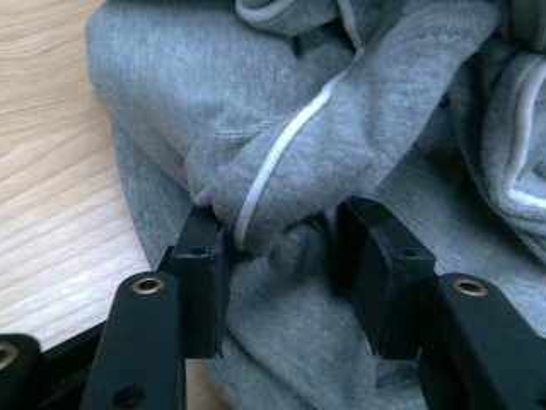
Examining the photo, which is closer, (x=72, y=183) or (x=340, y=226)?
(x=340, y=226)

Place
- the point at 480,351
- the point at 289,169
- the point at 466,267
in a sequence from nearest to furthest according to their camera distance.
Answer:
1. the point at 480,351
2. the point at 289,169
3. the point at 466,267

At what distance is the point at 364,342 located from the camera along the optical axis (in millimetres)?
88

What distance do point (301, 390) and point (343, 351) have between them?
13mm

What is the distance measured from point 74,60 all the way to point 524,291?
0.590 feet

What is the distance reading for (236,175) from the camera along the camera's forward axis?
0.276ft

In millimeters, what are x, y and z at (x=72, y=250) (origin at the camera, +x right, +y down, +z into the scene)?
(-62, 14, 110)

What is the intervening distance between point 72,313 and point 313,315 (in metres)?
0.067

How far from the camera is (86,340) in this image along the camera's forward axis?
62mm

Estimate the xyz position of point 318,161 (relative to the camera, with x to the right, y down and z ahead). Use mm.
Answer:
(10, -10, 85)

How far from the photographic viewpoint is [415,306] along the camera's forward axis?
7.3cm

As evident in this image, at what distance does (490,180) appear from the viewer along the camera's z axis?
0.338ft

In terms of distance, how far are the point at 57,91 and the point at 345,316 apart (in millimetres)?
137

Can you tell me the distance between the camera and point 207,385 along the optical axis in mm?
83

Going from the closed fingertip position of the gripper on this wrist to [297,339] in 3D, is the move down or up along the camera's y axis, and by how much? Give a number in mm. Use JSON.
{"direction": "down", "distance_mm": 24}

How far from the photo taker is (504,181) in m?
0.101

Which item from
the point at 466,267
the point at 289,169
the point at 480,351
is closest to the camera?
the point at 480,351

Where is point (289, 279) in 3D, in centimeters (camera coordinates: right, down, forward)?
(0.4, 1.9, 9.4)

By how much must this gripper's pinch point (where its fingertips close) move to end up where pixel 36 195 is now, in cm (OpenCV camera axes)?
(-8.1, -1.1, 0.4)

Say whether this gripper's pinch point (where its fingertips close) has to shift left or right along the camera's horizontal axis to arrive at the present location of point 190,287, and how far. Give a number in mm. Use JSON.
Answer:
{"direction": "left", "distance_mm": 18}

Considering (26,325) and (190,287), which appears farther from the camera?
(26,325)

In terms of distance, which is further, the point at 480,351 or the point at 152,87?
the point at 152,87

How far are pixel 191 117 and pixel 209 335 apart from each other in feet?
0.181

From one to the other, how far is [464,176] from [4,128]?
16.2 centimetres

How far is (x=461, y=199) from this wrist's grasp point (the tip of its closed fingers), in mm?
56

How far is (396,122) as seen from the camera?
0.288ft

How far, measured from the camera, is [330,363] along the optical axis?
0.086 metres
